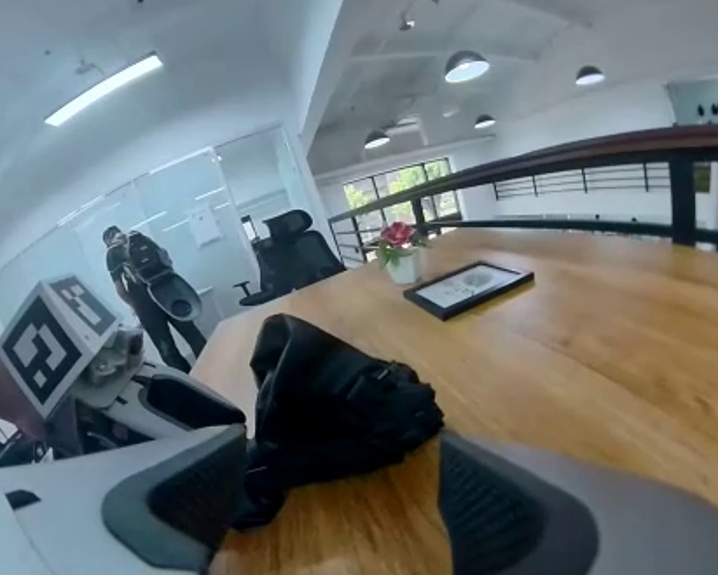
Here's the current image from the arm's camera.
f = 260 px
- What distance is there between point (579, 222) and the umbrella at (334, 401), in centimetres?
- approximately 87 cm
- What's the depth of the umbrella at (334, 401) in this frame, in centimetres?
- approximately 18 cm
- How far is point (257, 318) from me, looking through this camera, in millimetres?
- approximately 734 mm
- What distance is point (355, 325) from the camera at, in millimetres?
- approximately 488 mm
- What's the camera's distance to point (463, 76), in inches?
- approximately 97 in
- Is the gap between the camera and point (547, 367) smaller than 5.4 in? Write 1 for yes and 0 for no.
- 0
